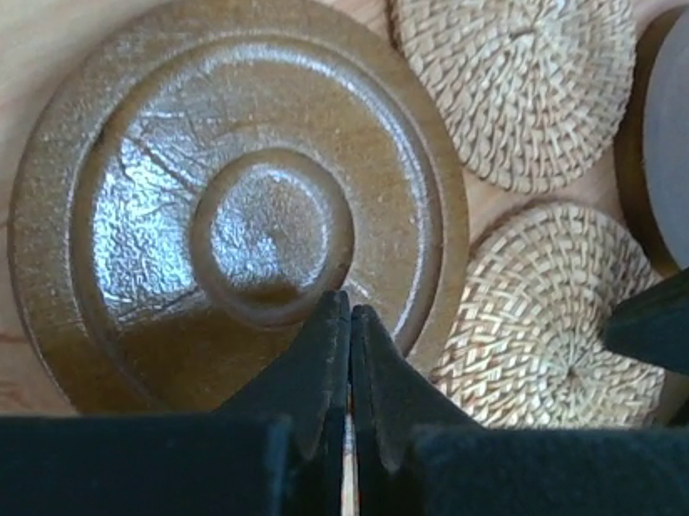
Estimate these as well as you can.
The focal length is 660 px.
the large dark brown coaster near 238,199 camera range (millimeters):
146
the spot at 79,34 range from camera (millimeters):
131
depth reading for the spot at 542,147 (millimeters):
198
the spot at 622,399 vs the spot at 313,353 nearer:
spot at 313,353
